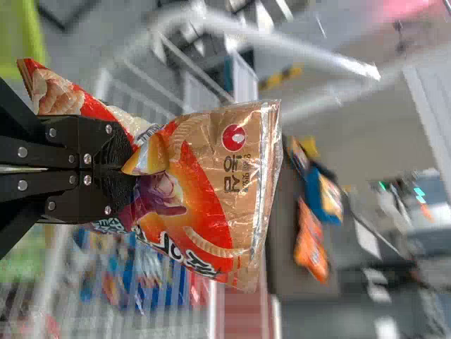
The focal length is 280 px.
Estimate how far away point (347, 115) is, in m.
1.525
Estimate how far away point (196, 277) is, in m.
0.455
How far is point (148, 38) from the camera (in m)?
0.346
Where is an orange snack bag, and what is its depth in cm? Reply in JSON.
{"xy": [311, 256], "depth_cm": 115.6}
